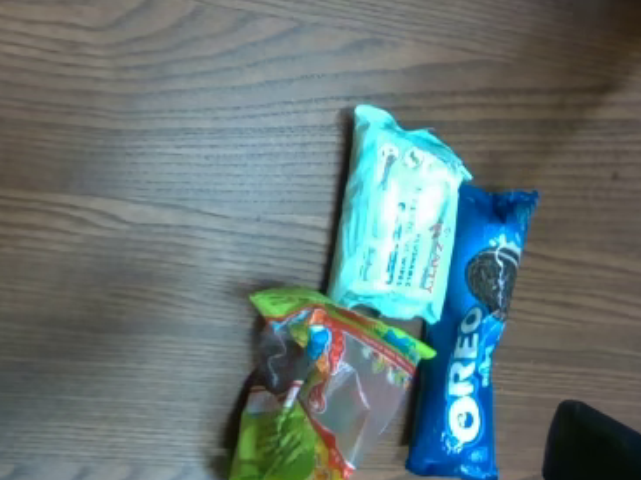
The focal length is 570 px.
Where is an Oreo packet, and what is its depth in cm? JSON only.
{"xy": [453, 451], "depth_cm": 35.4}
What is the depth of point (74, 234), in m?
0.332
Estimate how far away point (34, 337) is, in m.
0.331
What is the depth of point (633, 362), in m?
0.415
